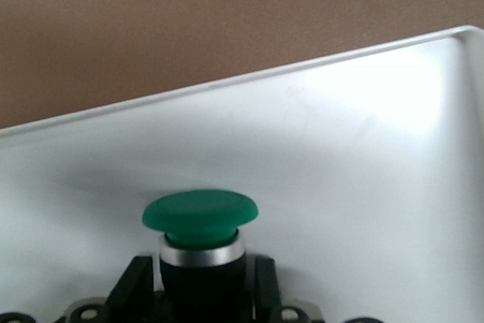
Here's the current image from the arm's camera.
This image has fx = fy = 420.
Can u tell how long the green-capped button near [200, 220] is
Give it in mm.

It's about 37 mm long.

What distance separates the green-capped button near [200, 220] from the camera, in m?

Close to 0.135 m.

